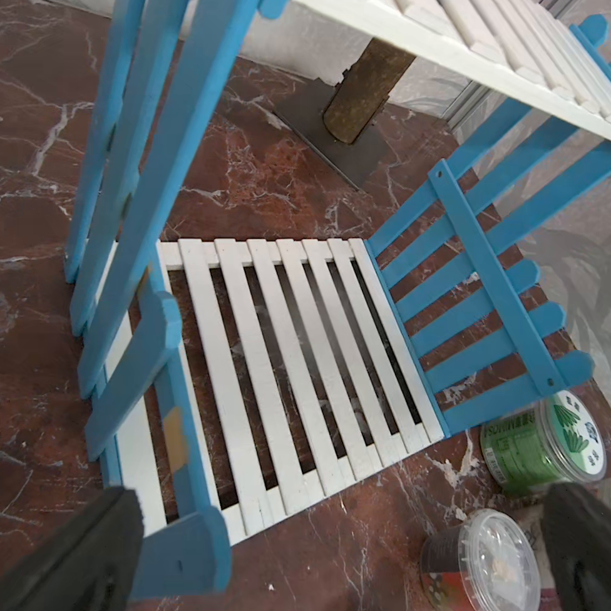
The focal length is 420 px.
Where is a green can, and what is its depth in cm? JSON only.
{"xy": [541, 446], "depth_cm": 39.5}
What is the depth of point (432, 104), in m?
0.855
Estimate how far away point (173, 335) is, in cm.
14.8
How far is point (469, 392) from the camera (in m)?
0.481
